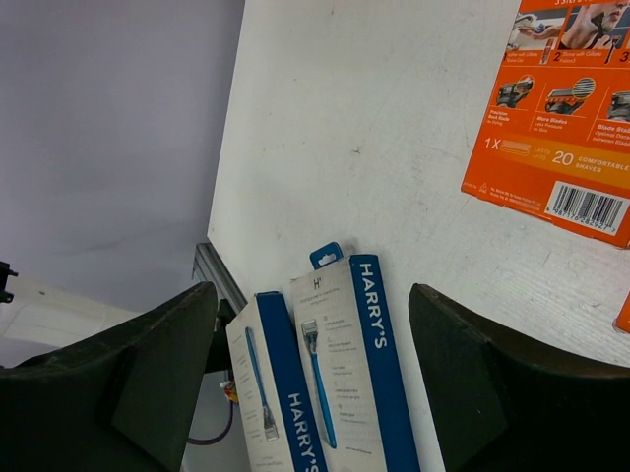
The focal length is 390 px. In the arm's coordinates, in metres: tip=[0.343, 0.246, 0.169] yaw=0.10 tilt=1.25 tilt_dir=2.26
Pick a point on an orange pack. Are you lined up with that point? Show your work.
Orange pack: pixel (549, 159)
Where the gripper would land if lowered vertically: (536, 271)
Gap right in the image ≈ 0.021 m
Gap up in the image ≈ 0.062 m
Image right, in the arm's axes = (cos(yaw), sin(yaw)) = (cos(0.10), sin(0.10)) = (0.995, 0.100)
Image up, in the arm's axes = (-sin(yaw), cos(yaw)) = (-0.100, 0.995)
Move = gap right × image right + gap up × image up = 0.021 × (0.995, 0.100) + 0.062 × (-0.100, 0.995) = (0.015, 0.064) m
Goal = tip + move = (0.343, 0.246) + (0.015, 0.064) = (0.358, 0.310) m
Length of the move = √(0.015² + 0.064²) = 0.066 m
Lined up (within 0.02 m)? 0.066 ≥ 0.02, so no
